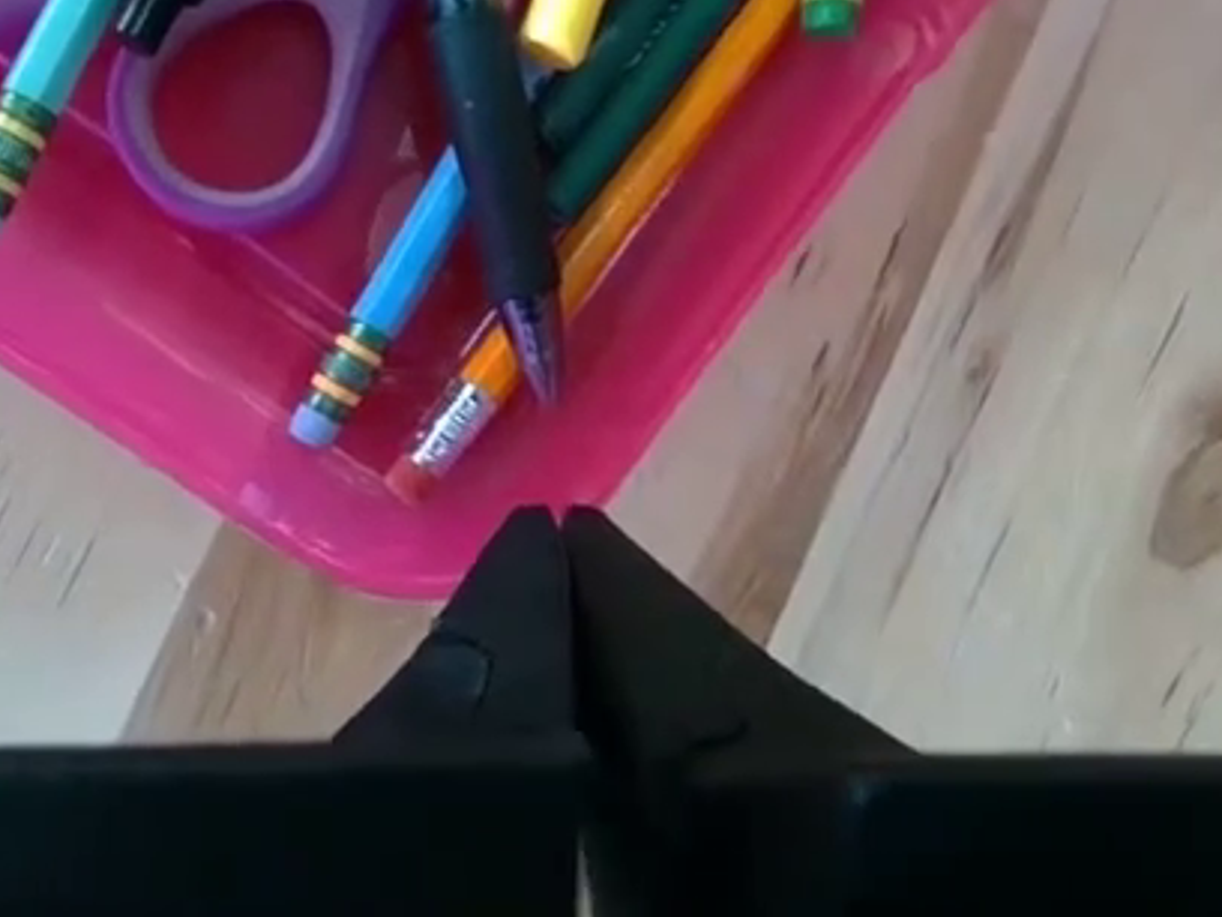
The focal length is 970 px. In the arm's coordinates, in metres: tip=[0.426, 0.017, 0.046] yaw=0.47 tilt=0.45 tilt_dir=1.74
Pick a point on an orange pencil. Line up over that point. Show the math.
Orange pencil: pixel (480, 388)
Spot straight below the gripper: (510, 536)
Offset right in the image ≈ -0.007 m
Offset up in the image ≈ 0.022 m
Image right, in the arm's axes = (cos(yaw), sin(yaw)) = (cos(0.47), sin(0.47)) = (0.892, 0.453)
Image up, in the arm's axes = (-sin(yaw), cos(yaw)) = (-0.453, 0.892)
Move = offset right × image right + offset up × image up = -0.007 × (0.892, 0.453) + 0.022 × (-0.453, 0.892) = (-0.016, 0.016) m
Target = tip + move = (0.426, 0.017) + (-0.016, 0.016) = (0.410, 0.033) m
Distance to move = √((-0.016)² + 0.016²) = 0.023 m
Lined up before moving (within 0.02 m)? 0.023 ≥ 0.02, so no
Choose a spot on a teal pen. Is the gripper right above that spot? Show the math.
Teal pen: pixel (67, 34)
Spot straight below the gripper: (510, 536)
Offset right in the image ≈ -0.059 m
Offset up in the image ≈ 0.063 m
Image right, in the arm's axes = (cos(yaw), sin(yaw)) = (cos(0.47), sin(0.47)) = (0.892, 0.453)
Image up, in the arm's axes = (-sin(yaw), cos(yaw)) = (-0.453, 0.892)
Move = offset right × image right + offset up × image up = -0.059 × (0.892, 0.453) + 0.063 × (-0.453, 0.892) = (-0.081, 0.029) m
Target = tip + move = (0.426, 0.017) + (-0.081, 0.029) = (0.345, 0.046) m
Distance to move = √((-0.081)² + 0.029²) = 0.086 m
Lined up (within 0.02 m)? 0.086 ≥ 0.02, so no
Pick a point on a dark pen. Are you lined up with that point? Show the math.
Dark pen: pixel (471, 40)
Spot straight below the gripper: (510, 536)
Offset right in the image ≈ -0.011 m
Offset up in the image ≈ 0.063 m
Image right, in the arm's axes = (cos(yaw), sin(yaw)) = (cos(0.47), sin(0.47)) = (0.892, 0.453)
Image up, in the arm's axes = (-sin(yaw), cos(yaw)) = (-0.453, 0.892)
Move = offset right × image right + offset up × image up = -0.011 × (0.892, 0.453) + 0.063 × (-0.453, 0.892) = (-0.038, 0.051) m
Target = tip + move = (0.426, 0.017) + (-0.038, 0.051) = (0.388, 0.068) m
Distance to move = √((-0.038)² + 0.051²) = 0.064 m
Lined up (within 0.02 m)? 0.064 ≥ 0.02, so no
